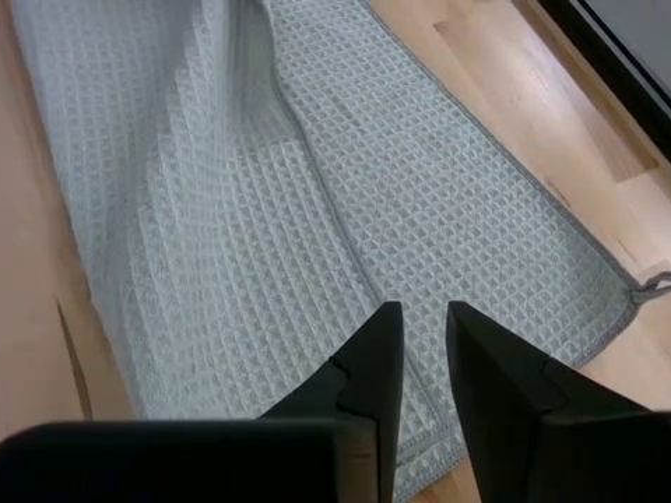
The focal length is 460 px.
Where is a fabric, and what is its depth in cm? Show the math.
Location: (295, 190)
Edges: (119, 359), (422, 65)
Size in the image = sqrt((422 - 119)^2 + (359 - 65)^2) = 422 px
Actual size: about 24.4 cm
Depth = focal length * actual size / size in the image = 460 * 24.4 / 422 = 26.6 cm
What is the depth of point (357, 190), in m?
0.257
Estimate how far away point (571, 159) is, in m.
0.291
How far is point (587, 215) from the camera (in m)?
0.274
